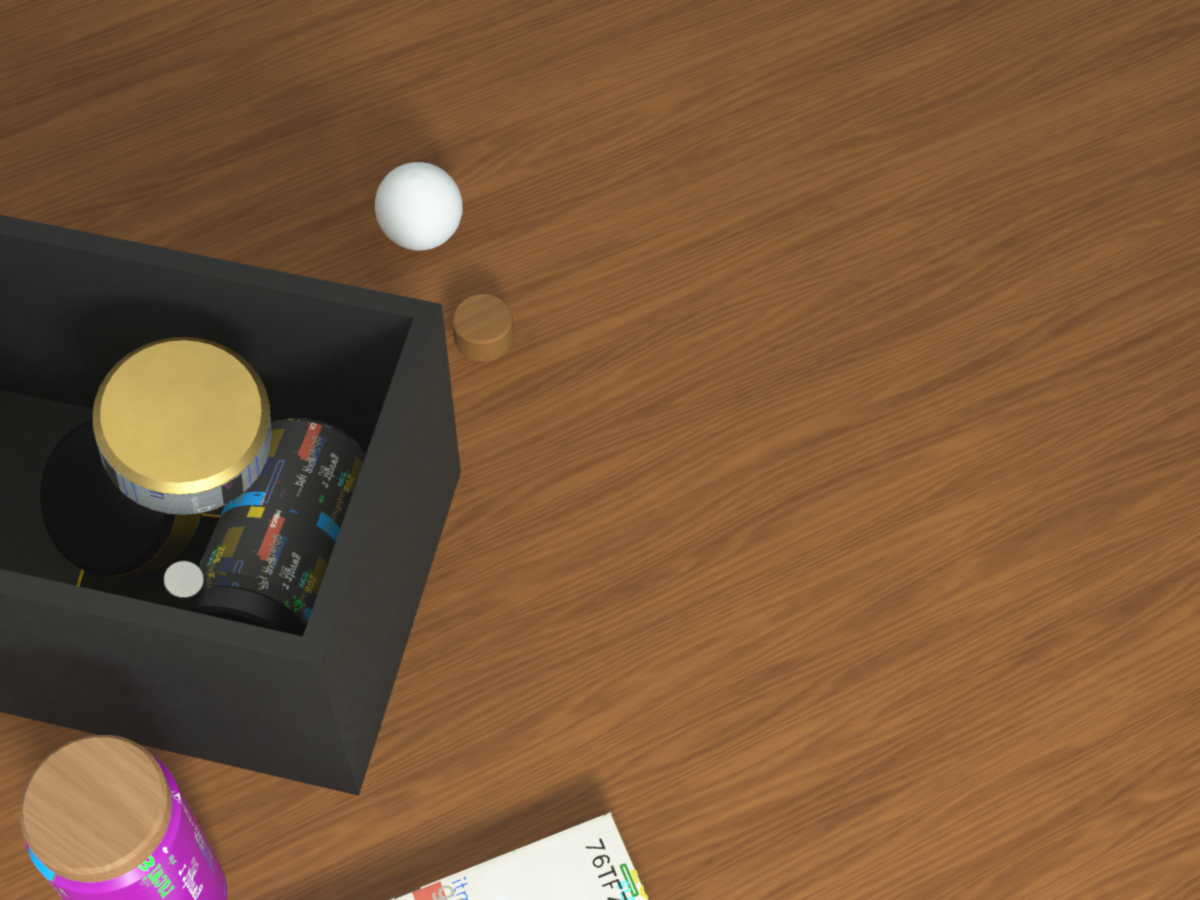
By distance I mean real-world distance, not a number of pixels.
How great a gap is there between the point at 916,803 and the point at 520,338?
1.183ft

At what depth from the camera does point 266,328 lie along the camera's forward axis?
3.141 feet

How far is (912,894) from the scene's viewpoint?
3.101 ft

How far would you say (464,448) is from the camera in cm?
107.5

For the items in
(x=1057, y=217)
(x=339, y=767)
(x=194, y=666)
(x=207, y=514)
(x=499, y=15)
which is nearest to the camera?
(x=194, y=666)

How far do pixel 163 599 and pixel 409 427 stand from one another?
0.203 meters

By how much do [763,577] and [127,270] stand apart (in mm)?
381

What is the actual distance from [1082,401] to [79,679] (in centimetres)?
58.9

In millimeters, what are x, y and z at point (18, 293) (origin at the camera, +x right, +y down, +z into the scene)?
(-310, -83, 987)

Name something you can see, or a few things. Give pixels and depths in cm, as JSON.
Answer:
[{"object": "can", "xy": [182, 425], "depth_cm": 90.1}]

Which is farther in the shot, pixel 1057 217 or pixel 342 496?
pixel 1057 217

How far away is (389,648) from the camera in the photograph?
968 mm

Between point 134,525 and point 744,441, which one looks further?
point 744,441

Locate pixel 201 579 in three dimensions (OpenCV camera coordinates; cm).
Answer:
(-19.4, 6.3, 90.0)

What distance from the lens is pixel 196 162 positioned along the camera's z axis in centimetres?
117.9

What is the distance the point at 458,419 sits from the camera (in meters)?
1.085

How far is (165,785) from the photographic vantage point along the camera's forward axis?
2.667 feet

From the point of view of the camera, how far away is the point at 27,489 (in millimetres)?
1055
